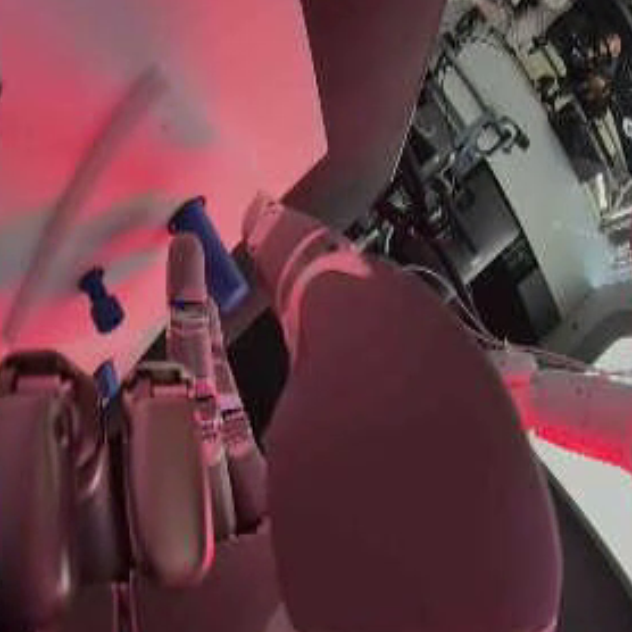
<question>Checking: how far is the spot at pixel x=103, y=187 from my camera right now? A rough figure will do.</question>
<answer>8 cm</answer>
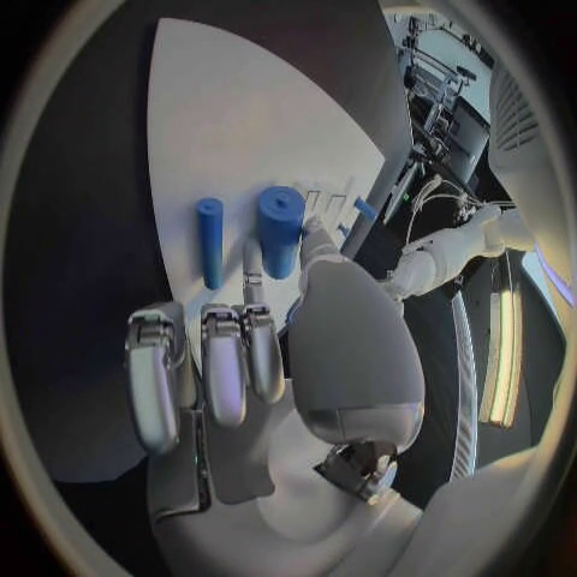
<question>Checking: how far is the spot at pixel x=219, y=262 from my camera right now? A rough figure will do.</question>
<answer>9 cm</answer>
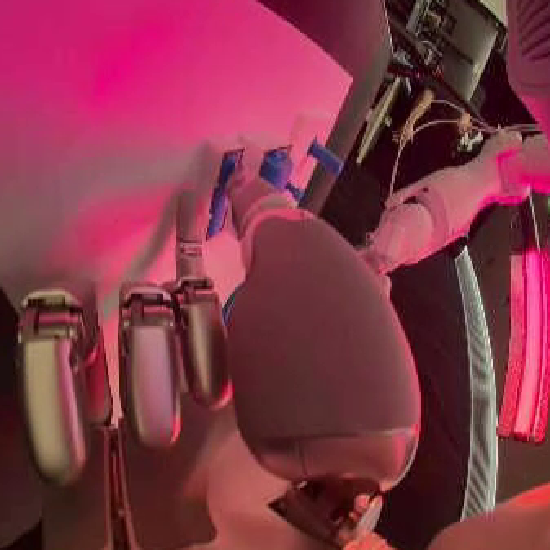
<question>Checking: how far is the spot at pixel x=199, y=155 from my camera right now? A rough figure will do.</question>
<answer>11 cm</answer>
